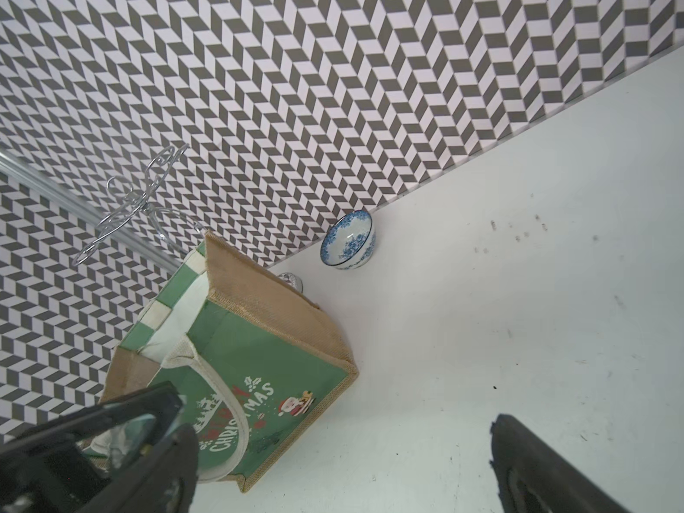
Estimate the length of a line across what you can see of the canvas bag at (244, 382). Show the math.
Actual span ≈ 31.2 cm
Endpoints: (149, 303), (304, 431)
Span in the image = √((304 - 149)² + (431 - 303)²) = 201 px
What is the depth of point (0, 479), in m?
0.126
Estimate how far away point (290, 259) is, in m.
0.720
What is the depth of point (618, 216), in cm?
31.5
